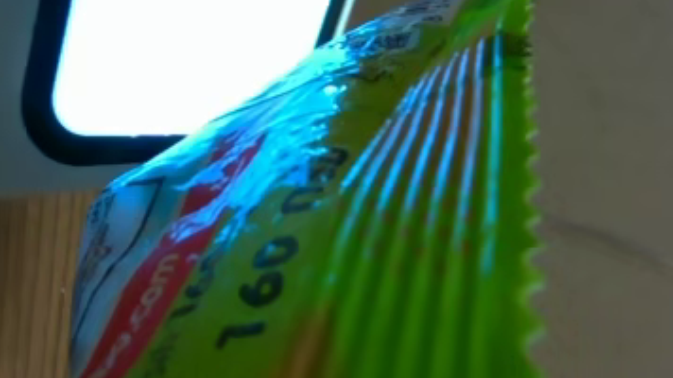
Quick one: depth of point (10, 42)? 0.098 m
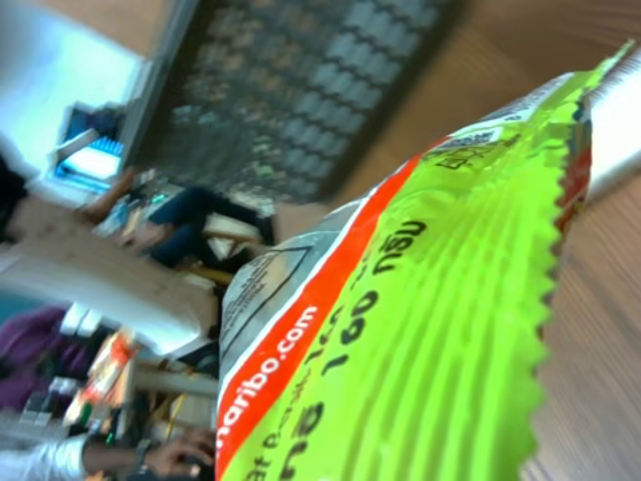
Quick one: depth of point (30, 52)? 2.266 m
